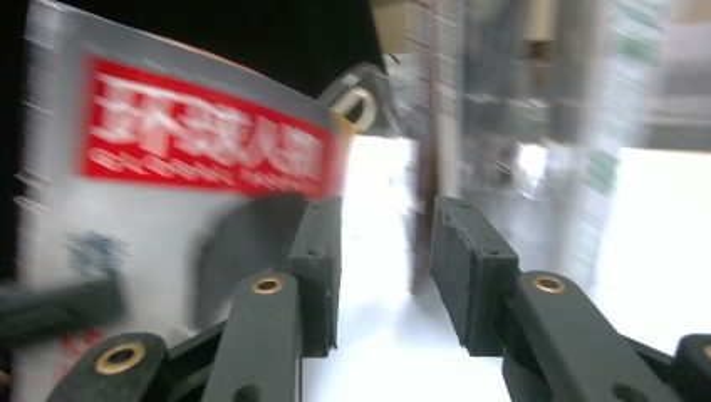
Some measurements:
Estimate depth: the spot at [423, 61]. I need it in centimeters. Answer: Around 16.9 cm.
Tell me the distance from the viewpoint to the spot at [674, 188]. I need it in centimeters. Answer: That's 32.5 cm.
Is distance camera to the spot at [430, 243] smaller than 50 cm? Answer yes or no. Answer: Yes
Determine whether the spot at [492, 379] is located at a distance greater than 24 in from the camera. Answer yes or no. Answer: No
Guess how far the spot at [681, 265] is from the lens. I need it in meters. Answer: Maybe 0.273 m.
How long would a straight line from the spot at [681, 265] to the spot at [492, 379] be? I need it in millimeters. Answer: Just about 169 mm.
